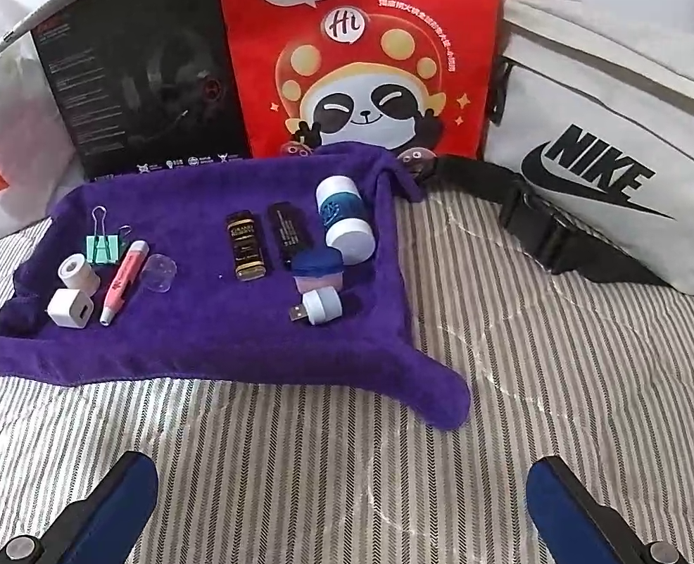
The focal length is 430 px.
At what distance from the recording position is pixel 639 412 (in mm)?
241

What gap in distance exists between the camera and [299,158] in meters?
0.386

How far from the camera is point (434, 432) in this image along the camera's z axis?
0.246 meters

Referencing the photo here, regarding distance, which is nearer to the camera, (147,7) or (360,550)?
(360,550)

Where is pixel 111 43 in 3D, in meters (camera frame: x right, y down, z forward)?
(-0.223, -0.239, 0.328)

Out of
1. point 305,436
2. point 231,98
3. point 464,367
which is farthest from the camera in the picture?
point 231,98

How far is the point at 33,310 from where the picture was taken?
0.310m

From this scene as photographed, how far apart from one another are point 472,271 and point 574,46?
0.688ft

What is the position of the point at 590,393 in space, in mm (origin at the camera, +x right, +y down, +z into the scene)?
(167, 72, 254)

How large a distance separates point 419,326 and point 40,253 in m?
0.352

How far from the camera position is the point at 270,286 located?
0.326 m

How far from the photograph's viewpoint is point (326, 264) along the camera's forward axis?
0.294 meters

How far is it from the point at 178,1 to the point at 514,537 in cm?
47.7

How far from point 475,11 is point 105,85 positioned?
1.167 feet

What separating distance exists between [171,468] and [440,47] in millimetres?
380

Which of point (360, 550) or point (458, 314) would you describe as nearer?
point (360, 550)

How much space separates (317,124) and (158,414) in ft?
0.924

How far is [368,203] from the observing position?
1.209 ft

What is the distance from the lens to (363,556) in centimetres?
19.8

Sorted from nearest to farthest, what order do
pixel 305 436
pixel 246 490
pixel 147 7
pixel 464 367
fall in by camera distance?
1. pixel 246 490
2. pixel 305 436
3. pixel 464 367
4. pixel 147 7

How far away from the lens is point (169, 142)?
0.420 m

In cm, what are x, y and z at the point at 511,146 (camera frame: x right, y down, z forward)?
(15.3, -13.1, 37.3)

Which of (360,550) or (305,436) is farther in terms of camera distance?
(305,436)
